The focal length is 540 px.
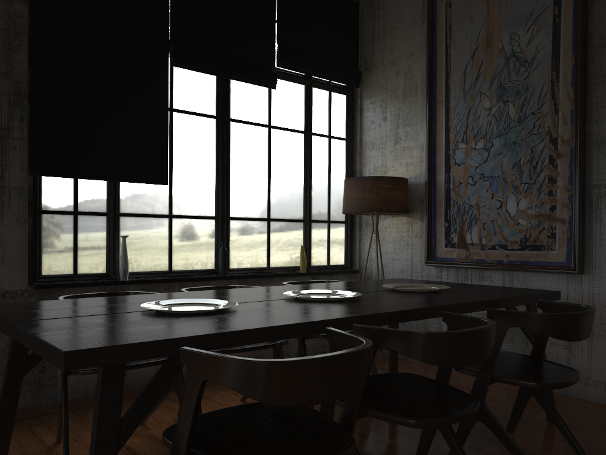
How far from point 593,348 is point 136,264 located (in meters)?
4.15

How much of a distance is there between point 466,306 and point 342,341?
1361 mm

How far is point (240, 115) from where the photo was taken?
5826 mm

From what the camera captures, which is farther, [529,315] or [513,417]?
[513,417]

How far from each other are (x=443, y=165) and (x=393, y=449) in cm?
325

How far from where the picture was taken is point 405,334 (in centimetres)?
241

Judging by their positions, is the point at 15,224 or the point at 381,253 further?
the point at 381,253

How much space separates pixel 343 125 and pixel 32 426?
4682 millimetres

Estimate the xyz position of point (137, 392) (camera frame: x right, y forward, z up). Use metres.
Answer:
(-1.49, 4.83, -1.48)

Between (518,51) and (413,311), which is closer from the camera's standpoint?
(413,311)

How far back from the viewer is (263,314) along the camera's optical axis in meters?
2.80

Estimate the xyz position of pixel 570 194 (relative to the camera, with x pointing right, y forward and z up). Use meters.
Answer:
(2.36, 4.82, 0.29)

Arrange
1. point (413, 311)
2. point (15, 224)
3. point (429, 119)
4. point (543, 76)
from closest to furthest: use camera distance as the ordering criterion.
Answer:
point (413, 311)
point (15, 224)
point (543, 76)
point (429, 119)

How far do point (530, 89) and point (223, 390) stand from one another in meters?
3.98

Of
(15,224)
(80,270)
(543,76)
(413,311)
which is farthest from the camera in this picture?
(543,76)

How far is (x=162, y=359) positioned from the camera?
11.4 ft

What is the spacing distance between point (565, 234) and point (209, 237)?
3.37 meters

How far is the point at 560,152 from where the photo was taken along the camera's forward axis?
16.1ft

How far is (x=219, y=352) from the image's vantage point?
378 cm

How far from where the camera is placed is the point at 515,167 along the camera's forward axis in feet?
17.1

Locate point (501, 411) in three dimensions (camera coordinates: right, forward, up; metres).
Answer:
(1.61, 4.38, -1.49)

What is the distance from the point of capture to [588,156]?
4.77 meters

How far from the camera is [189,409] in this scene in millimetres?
1959
